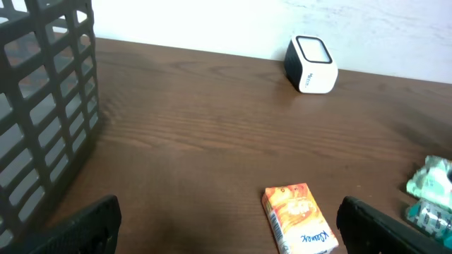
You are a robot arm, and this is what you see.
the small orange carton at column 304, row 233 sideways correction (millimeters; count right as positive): 77
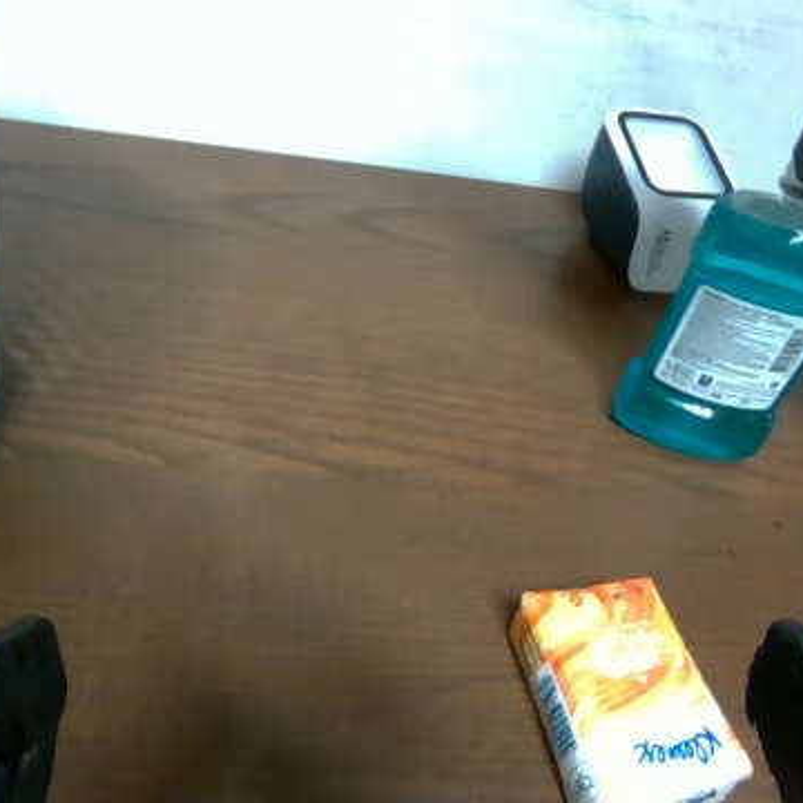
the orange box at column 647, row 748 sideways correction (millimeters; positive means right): 80
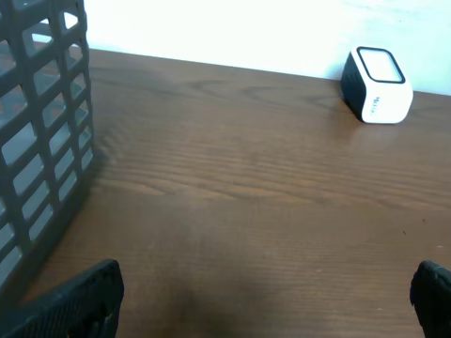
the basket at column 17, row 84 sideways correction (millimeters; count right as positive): -128
